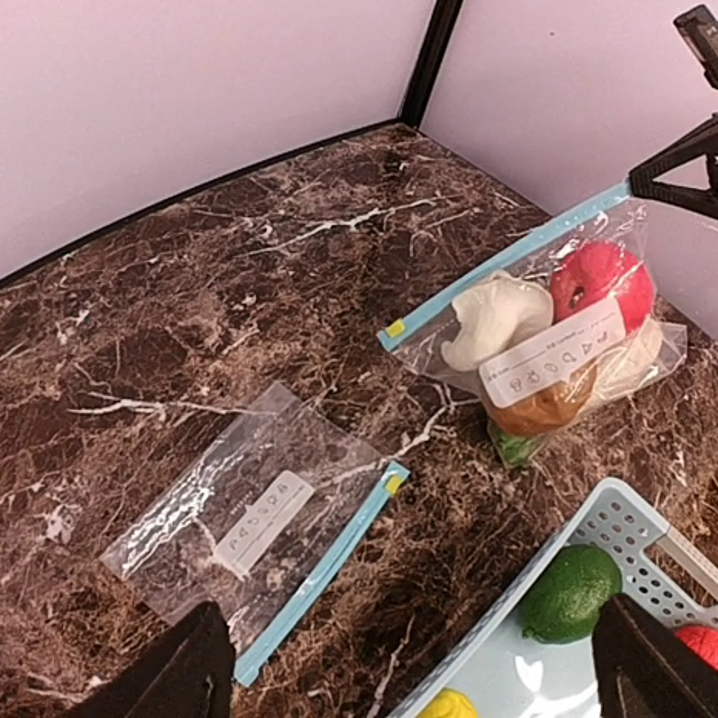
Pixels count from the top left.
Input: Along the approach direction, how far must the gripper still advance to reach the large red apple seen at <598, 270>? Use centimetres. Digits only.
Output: 26
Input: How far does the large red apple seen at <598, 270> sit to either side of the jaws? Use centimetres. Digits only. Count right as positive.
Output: 12
